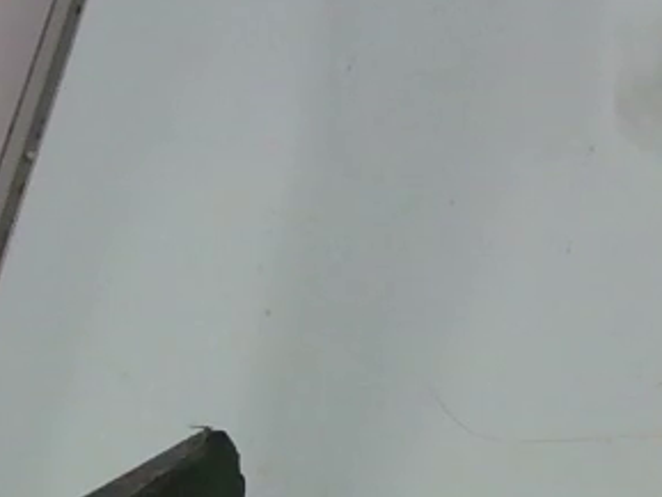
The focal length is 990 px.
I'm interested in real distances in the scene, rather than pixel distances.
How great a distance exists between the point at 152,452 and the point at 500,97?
27.5cm

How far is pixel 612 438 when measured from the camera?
1.513 feet

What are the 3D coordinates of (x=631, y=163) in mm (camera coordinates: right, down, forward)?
(169, -49, 542)

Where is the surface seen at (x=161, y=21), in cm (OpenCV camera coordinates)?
(-9.7, -13.5, 63.7)

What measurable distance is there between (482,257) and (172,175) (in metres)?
0.178

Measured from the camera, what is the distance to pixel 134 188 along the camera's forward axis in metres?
0.575

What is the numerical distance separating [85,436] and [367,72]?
258 millimetres

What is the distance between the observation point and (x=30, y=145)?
0.612 m

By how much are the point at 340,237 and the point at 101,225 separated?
0.420 feet

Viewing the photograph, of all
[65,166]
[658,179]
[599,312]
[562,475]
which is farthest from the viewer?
[65,166]

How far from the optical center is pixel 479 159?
55.7cm

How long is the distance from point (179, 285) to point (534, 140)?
210mm

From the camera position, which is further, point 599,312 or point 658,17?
point 658,17

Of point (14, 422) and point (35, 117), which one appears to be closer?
point (14, 422)

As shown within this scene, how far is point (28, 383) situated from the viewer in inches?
20.56

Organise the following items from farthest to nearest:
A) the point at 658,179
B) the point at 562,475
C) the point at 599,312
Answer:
1. the point at 658,179
2. the point at 599,312
3. the point at 562,475

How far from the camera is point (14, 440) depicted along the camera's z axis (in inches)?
19.94

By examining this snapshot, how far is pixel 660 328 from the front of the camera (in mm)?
487

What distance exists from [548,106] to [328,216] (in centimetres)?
14.4

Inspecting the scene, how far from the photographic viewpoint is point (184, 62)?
61.8 centimetres

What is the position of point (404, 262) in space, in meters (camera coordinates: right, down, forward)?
(0.040, 0.008, 0.528)

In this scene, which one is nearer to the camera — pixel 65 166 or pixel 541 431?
pixel 541 431

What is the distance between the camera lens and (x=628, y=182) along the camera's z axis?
536 millimetres
